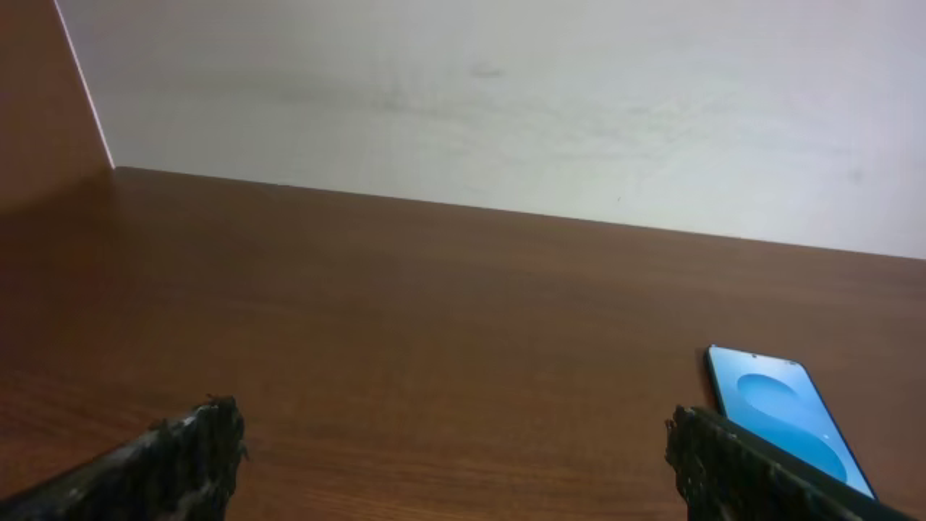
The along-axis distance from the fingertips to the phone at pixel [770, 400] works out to 0.19 m.
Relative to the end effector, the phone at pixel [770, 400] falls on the right.
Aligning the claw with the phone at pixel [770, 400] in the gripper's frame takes 0.23 m to the right and 0.17 m down.
